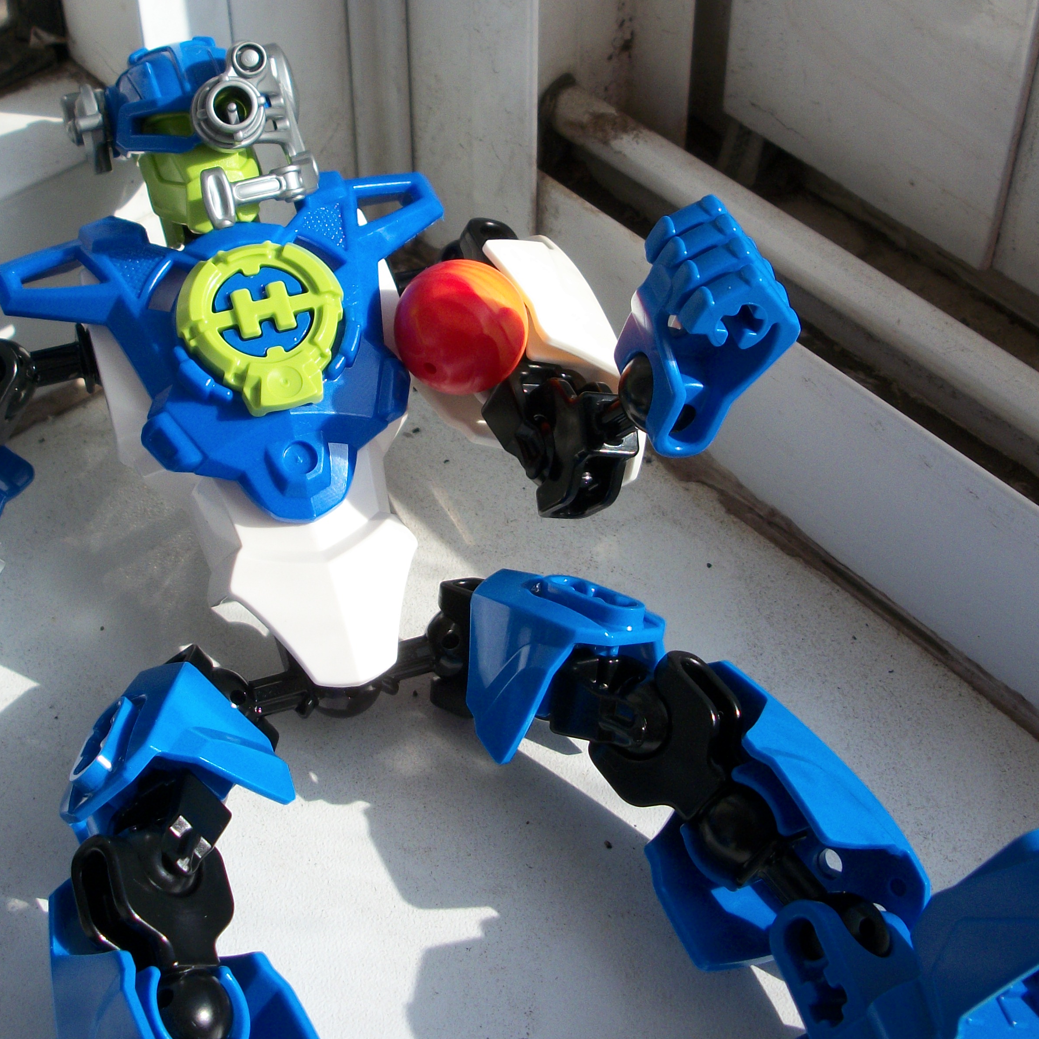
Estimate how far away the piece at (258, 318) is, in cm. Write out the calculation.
Opposite edges: (258, 244), (258, 416)
Physical span ≈ 2.2 cm
Apparent span = 416 − 244 = 172 px
Focal length ≈ 1780 px
Distance from the camera = focal length × physical span ÷ apparent span = 1780 × 2.2 ÷ 172 = 22.8 cm
